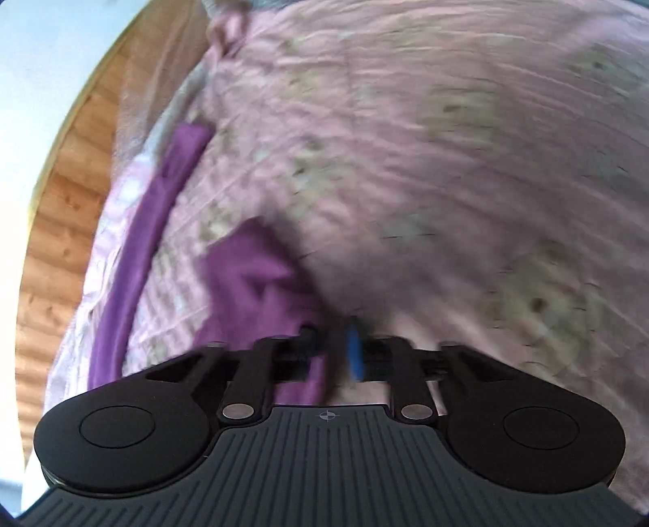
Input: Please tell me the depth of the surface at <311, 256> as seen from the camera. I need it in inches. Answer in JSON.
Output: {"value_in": 7.8}
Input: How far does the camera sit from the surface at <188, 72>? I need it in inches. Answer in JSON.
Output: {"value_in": 18.7}
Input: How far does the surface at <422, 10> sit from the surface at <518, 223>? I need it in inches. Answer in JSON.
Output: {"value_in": 9.6}
